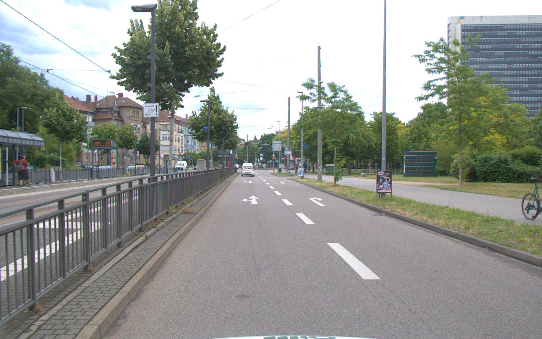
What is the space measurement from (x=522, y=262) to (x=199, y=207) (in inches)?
366

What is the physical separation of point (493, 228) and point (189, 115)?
26079 mm

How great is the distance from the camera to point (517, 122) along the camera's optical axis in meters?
26.7

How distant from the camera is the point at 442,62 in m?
26.5

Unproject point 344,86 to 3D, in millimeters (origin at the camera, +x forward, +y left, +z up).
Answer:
(30646, -4624, 5174)

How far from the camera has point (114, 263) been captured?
19.7 ft

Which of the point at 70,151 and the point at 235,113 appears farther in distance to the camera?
the point at 70,151

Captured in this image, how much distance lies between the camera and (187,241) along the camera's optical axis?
8.60 m

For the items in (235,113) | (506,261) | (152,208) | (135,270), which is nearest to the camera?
(135,270)

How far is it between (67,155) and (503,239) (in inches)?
2522

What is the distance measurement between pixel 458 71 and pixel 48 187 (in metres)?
24.0

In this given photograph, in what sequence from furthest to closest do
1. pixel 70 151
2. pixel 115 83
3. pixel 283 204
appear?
1. pixel 70 151
2. pixel 283 204
3. pixel 115 83

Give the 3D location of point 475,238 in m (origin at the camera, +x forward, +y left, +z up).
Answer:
(9.61, -4.21, -1.44)

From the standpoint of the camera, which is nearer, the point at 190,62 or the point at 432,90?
the point at 190,62

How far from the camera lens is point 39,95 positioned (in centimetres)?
4593

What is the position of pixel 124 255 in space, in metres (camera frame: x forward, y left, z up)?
(6.53, 2.16, -1.21)

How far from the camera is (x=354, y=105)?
30949 millimetres

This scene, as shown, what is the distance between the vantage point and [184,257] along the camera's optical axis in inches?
284

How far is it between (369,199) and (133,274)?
49.4 ft

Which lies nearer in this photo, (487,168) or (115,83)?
(115,83)

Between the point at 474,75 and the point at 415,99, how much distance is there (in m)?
3.71

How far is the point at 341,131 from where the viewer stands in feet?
100

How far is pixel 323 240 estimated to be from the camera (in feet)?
30.1
